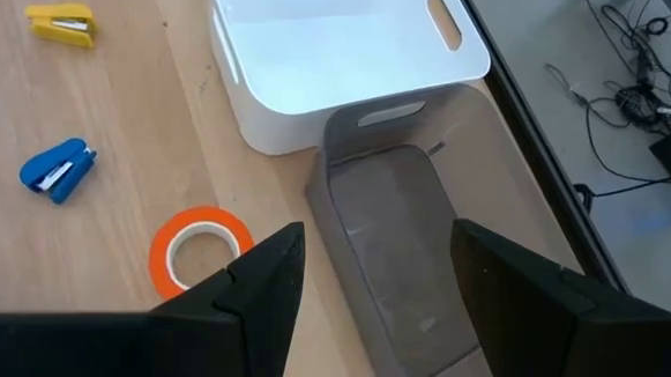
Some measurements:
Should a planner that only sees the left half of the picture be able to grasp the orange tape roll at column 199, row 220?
yes
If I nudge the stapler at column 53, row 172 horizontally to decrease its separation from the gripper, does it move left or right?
right
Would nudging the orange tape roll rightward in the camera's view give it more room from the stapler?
yes
